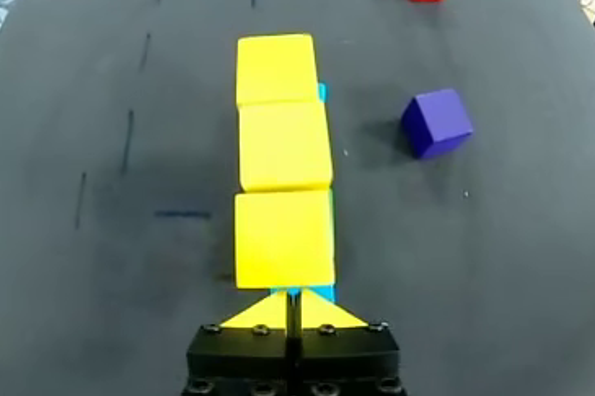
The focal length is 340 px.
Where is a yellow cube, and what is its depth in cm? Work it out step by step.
Pixel: (282, 228)
Edges: (234, 241), (332, 238)
Size in the image = √((332 - 234)² + (241 - 238)²) = 98 px
Real size ≈ 3.1 cm
Distance from the camera = focal length · real size / size in the image = 340 · 3.1 / 98 = 10.8 cm
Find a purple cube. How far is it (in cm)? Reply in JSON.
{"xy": [434, 121], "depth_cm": 18.4}
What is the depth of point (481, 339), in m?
0.168
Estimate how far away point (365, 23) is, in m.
0.246
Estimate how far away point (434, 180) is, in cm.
20.4
